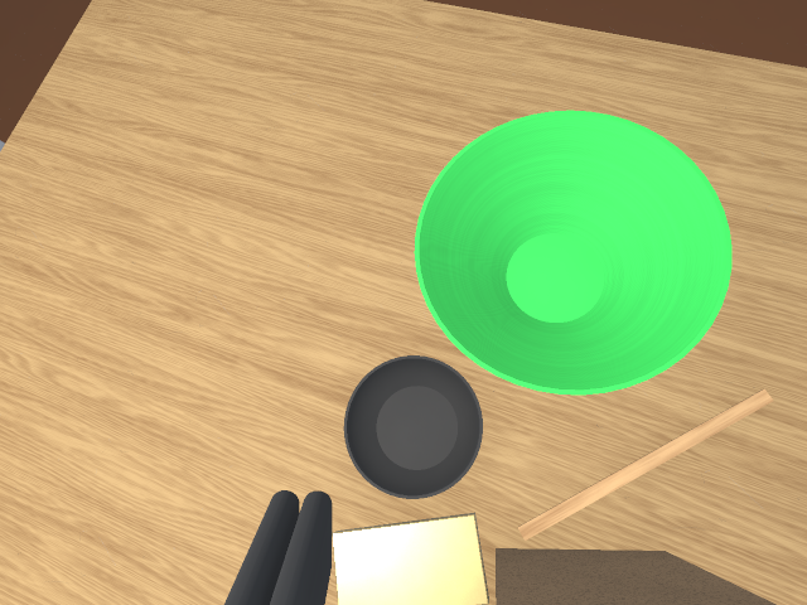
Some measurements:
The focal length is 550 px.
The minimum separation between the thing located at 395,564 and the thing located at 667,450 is 3 cm.
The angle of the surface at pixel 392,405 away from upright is 89 degrees.
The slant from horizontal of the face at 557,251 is 0 degrees.
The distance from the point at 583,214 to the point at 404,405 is 22 cm.
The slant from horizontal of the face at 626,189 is 49 degrees.
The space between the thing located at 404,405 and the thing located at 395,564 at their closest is 2 cm.
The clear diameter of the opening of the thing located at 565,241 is 21 cm.
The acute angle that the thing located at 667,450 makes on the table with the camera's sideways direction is 28 degrees.
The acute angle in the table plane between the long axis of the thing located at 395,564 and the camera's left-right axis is 8 degrees.
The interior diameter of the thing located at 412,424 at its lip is 10 cm.
